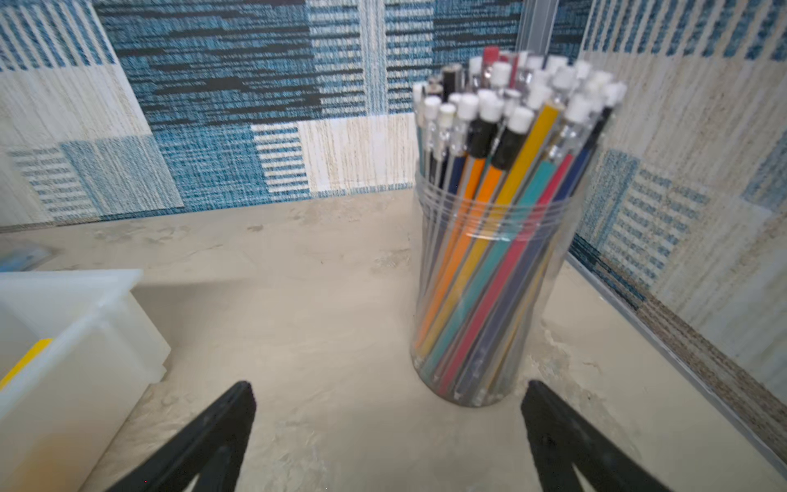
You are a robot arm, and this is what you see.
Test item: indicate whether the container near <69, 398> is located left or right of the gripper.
left

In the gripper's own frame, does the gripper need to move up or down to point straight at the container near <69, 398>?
down

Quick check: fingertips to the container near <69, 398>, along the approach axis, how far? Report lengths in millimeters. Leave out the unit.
41

